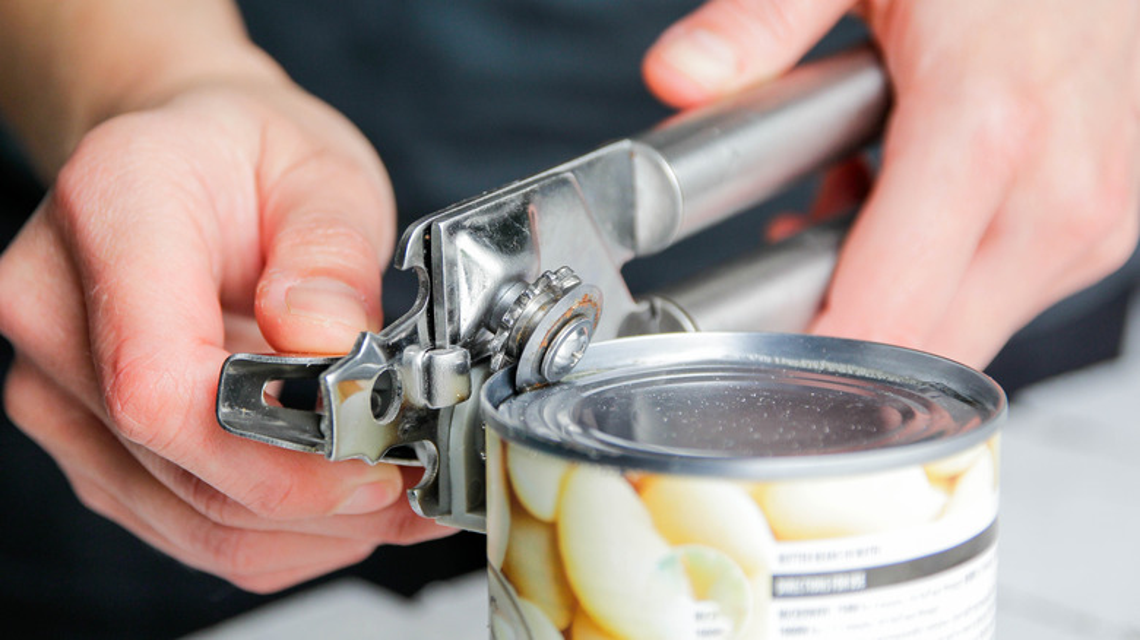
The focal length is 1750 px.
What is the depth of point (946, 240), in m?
0.357
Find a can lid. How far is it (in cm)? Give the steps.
Pixel: (749, 404)
Edge pixels: (485, 408), (1003, 404)
Apparent size = sqrt((1003 - 485)**2 + (408 - 404)**2) = 518 px
Physical size ~ 7.4 cm
Depth = focal length * physical size / apparent size = 1750 * 7.4 / 518 = 25.0 cm
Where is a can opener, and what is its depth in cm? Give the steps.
Pixel: (567, 276)
Edge pixels: (281, 446), (883, 95)
Apparent size = sqrt((883 - 281)**2 + (446 - 95)**2) = 697 px
Physical size ~ 10.8 cm
Depth = focal length * physical size / apparent size = 1750 * 10.8 / 697 = 27.1 cm
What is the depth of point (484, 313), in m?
0.262
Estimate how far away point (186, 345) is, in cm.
28.3
